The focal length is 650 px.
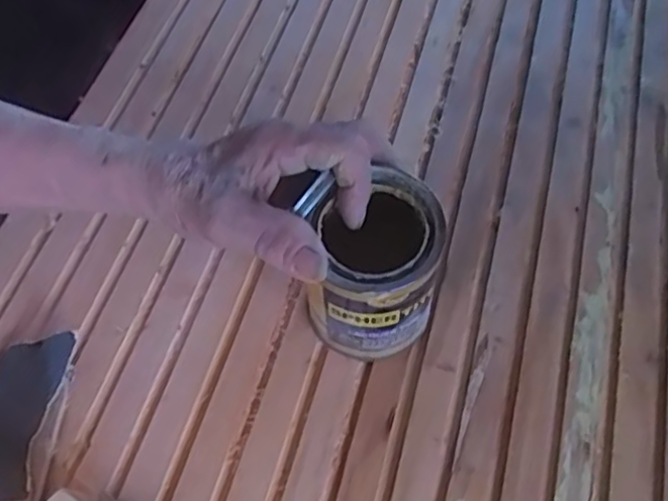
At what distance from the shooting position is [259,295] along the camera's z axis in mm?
466

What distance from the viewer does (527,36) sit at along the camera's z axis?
1.938 feet

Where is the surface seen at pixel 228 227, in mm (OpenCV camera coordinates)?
(-56, -12, 351)

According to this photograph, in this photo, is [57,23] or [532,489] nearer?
[532,489]

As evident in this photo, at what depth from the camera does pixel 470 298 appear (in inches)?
17.60

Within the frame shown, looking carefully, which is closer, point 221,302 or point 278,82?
point 221,302

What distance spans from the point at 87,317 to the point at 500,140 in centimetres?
34.9

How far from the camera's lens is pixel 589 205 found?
49.1cm

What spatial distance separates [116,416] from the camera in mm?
430

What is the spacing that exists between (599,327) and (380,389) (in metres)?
0.16

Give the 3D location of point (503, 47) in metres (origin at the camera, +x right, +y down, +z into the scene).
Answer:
(0.161, -0.192, 0.603)

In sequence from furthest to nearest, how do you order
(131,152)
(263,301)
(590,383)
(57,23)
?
(57,23), (263,301), (590,383), (131,152)

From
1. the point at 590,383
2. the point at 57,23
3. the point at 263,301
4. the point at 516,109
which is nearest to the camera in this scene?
the point at 590,383

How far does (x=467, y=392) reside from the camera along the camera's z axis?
422mm

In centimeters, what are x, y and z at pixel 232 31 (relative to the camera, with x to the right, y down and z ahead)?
(-9.4, -20.4, 60.8)

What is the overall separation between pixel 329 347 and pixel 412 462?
9.2 centimetres

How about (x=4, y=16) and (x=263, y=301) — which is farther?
(x=4, y=16)

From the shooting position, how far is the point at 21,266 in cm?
48.7

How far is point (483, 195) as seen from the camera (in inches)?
19.53

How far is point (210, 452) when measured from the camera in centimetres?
41.3

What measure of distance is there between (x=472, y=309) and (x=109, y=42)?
1.46 metres

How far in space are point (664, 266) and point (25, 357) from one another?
44.9 centimetres

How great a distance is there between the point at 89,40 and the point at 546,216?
1486 mm
